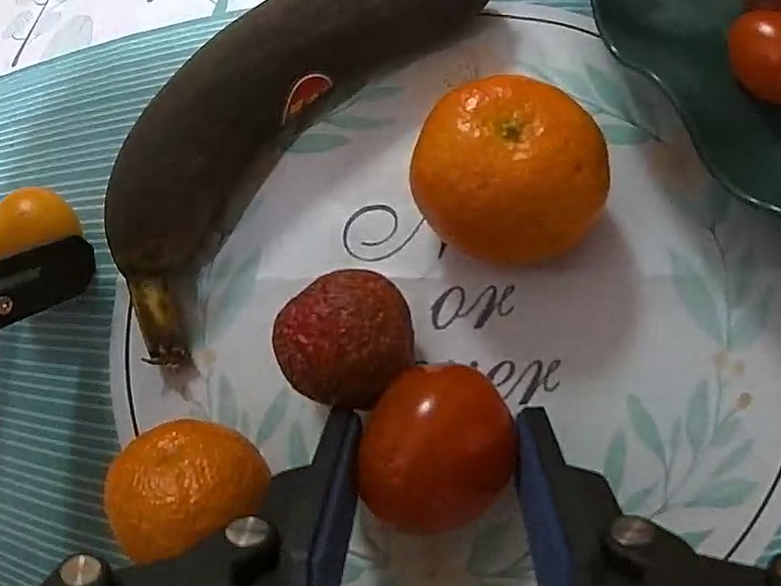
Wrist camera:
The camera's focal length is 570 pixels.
Operator: Where, left or right, would the small orange fruit at pixel 508,176 be in a top-bottom flipped copy of the picture?
Robot: right
Operator: Cropping away the upper part of the picture bit by bit, which of the tomato at pixel 436,455 or the small orange fruit at pixel 508,176 is the last to remain?
Robot: the tomato
